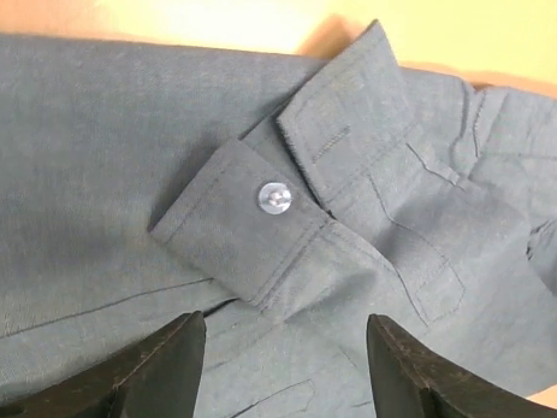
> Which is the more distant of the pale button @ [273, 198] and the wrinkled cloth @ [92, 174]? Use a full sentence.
In this photo, of the pale button @ [273, 198] and the wrinkled cloth @ [92, 174], the more distant one is the pale button.
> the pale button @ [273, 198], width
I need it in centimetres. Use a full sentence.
To grasp the pale button @ [273, 198], the gripper must open about 1.3 centimetres.
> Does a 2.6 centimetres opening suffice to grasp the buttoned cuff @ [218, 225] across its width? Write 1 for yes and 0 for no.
0
